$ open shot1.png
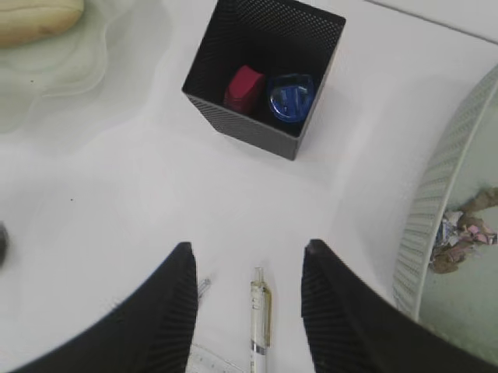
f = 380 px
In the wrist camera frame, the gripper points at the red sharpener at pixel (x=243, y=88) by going up.
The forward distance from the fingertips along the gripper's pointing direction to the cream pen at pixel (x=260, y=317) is 4.9 in.
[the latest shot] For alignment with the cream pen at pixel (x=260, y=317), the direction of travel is right.
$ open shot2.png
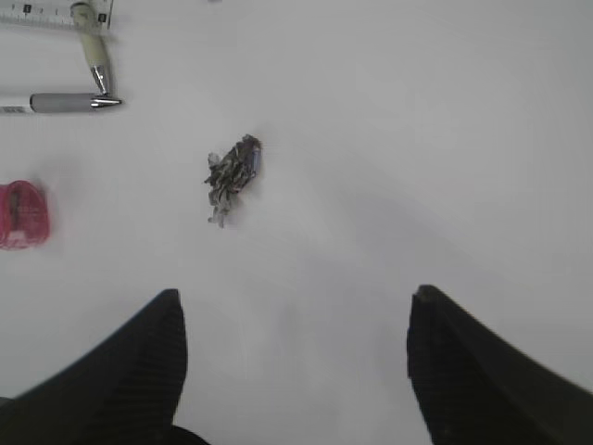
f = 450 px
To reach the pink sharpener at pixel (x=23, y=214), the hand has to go left.
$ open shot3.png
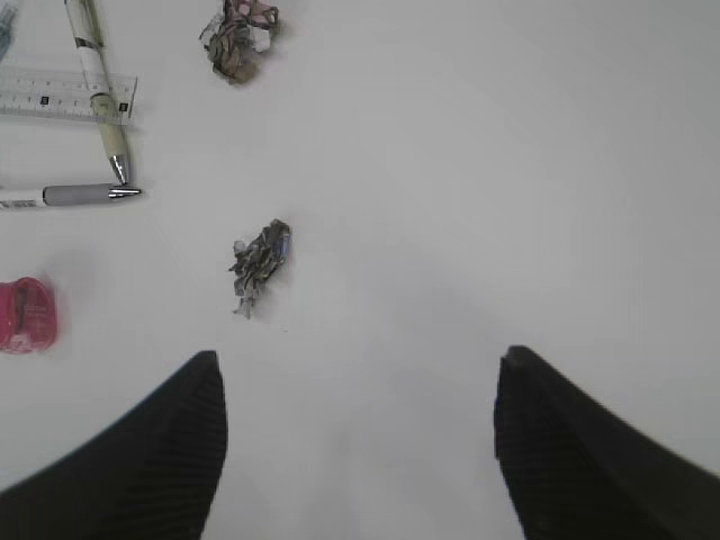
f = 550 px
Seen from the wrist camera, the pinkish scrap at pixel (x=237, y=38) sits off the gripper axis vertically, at 2.0 in up.
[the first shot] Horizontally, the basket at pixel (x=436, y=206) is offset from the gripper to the right.
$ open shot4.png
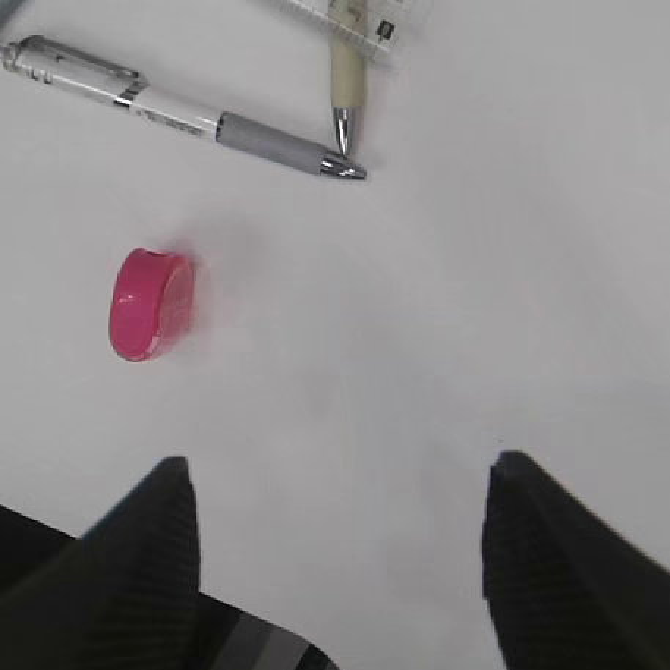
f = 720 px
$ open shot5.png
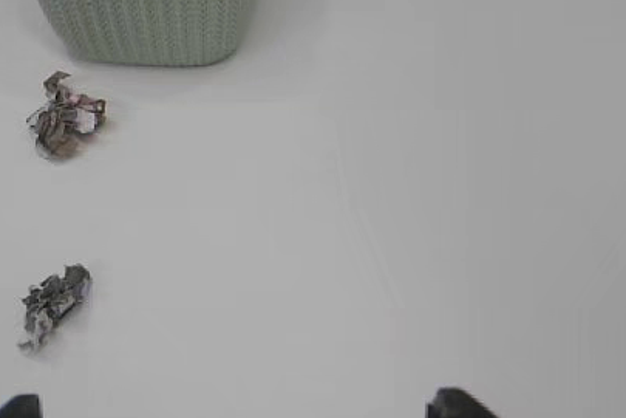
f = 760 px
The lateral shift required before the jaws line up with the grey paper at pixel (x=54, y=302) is 3.4 in to the left.
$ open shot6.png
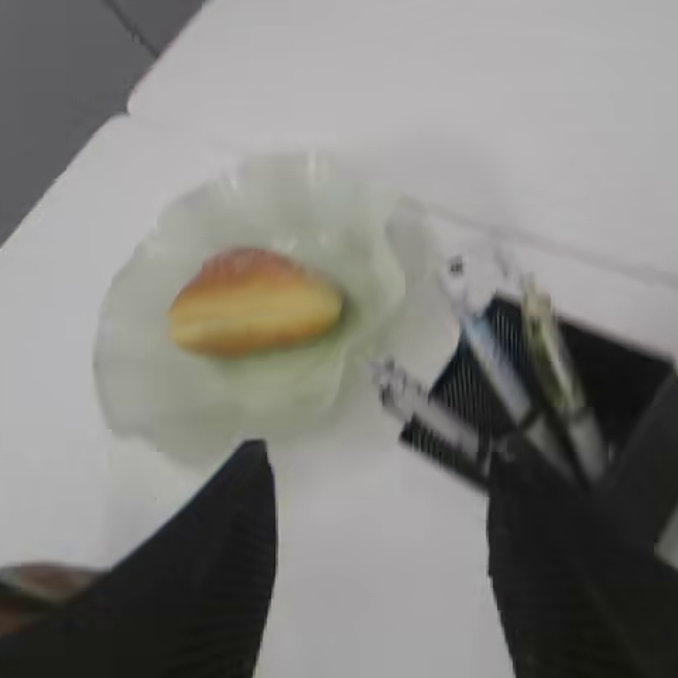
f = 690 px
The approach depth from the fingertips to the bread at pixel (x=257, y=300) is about 10.5 in.
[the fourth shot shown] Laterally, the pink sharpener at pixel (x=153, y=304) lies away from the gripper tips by 2.5 in to the left.
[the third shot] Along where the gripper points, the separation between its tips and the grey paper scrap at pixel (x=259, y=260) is 6.7 in.
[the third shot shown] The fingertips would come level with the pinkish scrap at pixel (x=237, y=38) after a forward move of 9.3 in.
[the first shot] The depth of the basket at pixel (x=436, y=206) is 8.7 in.
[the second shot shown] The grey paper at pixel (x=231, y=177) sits 6.0 in from the gripper's fingertips.
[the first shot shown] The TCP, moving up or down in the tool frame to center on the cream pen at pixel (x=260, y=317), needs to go 6.1 in down.
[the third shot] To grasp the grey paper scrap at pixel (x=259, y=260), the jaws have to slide left.
